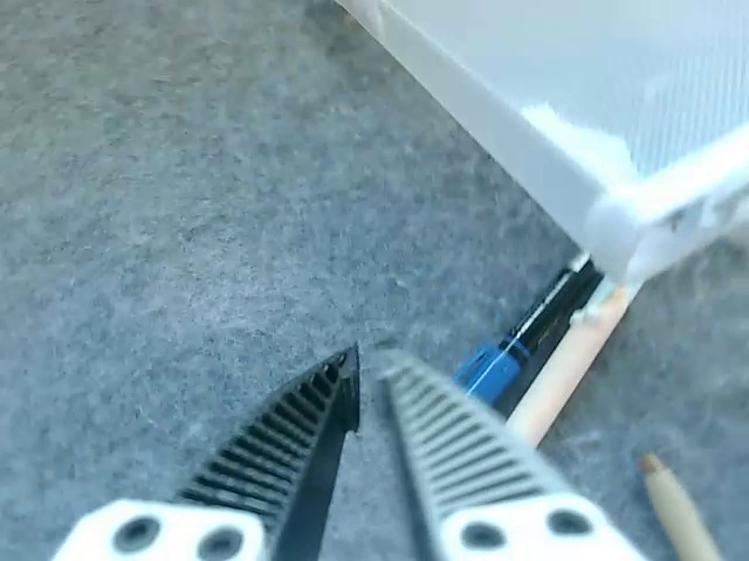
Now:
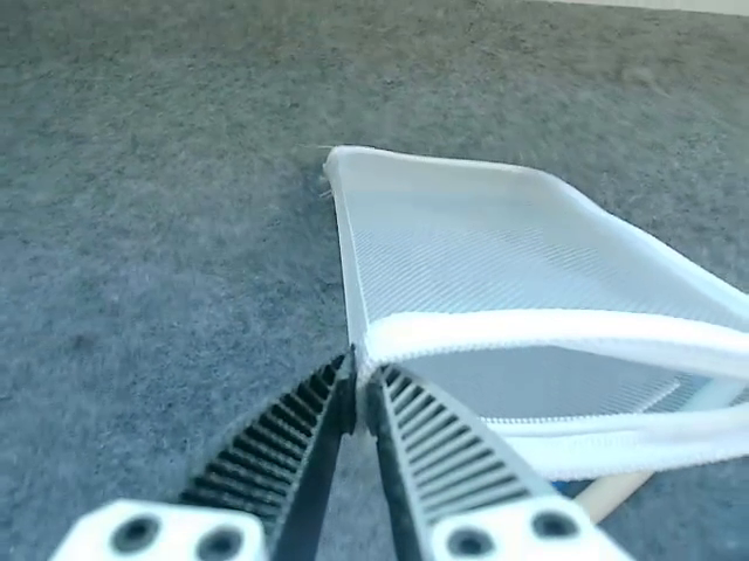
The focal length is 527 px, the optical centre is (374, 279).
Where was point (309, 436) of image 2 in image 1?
on the gripper
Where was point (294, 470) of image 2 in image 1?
on the gripper
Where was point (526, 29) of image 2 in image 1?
out of view
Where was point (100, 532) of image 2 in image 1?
on the gripper
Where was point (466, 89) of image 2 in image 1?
out of view
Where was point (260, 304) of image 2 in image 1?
[118, 279]
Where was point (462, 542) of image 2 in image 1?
on the gripper
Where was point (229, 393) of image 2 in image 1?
[109, 394]
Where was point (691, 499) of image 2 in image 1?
[663, 342]
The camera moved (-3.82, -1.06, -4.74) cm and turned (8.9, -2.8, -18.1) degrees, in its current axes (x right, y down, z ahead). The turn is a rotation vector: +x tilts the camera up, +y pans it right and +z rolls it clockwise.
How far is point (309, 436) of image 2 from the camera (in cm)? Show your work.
In image 1: it moves with the camera, so can't triangulate
Depth by eye ≈ 10.3 cm
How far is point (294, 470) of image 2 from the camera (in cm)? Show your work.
In image 1: it moves with the camera, so can't triangulate
Depth by eye ≈ 9.2 cm
